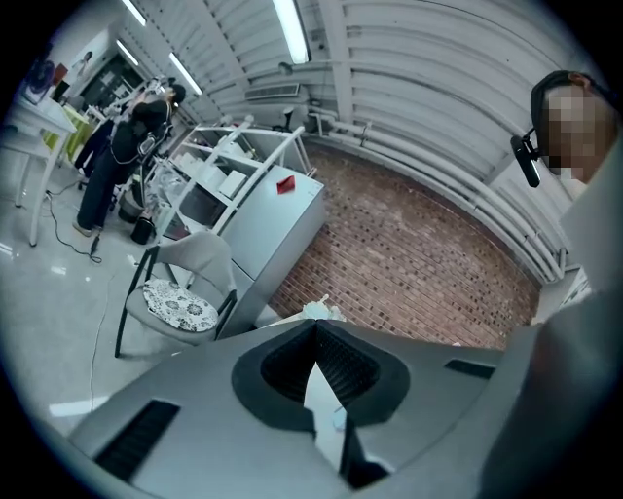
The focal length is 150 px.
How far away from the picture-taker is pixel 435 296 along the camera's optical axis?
3.986 ft

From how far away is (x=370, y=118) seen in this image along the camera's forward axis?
59.89 inches

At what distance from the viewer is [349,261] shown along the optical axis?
149.2 cm

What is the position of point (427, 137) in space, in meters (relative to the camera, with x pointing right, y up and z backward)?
(1.374, 1.323, -1.259)

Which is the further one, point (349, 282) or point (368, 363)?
point (349, 282)

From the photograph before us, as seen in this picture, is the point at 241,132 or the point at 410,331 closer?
the point at 410,331

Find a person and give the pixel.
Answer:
[119,161]

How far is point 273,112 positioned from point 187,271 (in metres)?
2.603

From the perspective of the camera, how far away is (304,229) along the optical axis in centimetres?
122.5

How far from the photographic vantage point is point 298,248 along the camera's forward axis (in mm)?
1359

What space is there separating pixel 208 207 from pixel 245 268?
127.5 centimetres

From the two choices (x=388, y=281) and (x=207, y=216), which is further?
(x=207, y=216)

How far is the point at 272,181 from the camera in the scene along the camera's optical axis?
1158 millimetres

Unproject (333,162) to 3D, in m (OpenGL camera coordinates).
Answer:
(0.273, 1.191, -1.878)

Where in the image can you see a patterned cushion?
(179, 298)

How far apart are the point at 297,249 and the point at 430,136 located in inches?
80.36

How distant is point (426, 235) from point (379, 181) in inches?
33.75

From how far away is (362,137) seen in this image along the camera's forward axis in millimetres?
1529

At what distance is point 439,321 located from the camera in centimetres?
114.1
